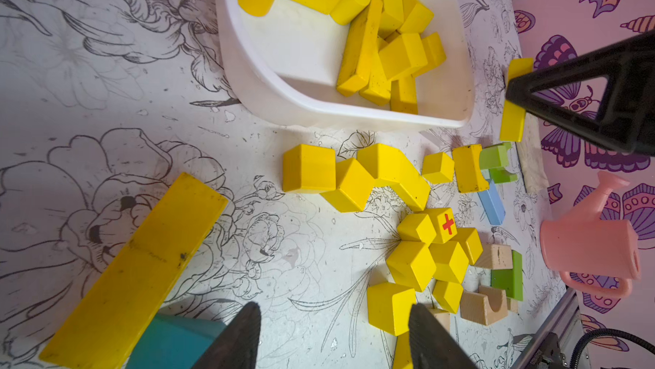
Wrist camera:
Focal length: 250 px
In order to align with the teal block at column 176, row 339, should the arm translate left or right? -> I'm going with left.
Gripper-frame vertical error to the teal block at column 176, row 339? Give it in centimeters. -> Move 3.9 cm down.
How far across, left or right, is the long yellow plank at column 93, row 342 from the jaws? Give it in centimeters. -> I'd say 10.9 cm left.
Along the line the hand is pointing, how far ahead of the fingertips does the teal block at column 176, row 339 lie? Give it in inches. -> 0.6 in forward.
